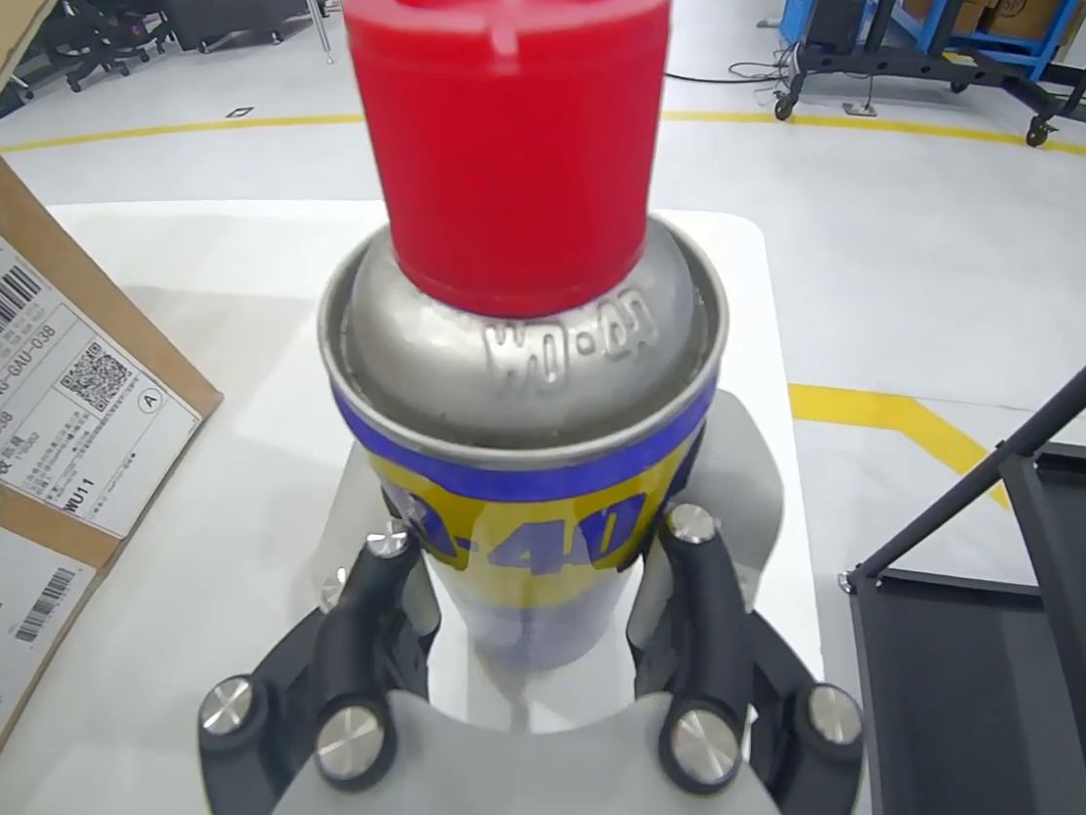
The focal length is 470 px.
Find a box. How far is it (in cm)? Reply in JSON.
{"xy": [69, 407], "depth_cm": 19.6}
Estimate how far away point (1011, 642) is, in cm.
57.2
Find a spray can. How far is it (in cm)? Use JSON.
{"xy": [521, 345], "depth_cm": 6.0}
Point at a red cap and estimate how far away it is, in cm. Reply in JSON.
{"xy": [508, 101], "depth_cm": 4.3}
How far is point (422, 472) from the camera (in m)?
0.068
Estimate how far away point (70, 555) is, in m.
0.203
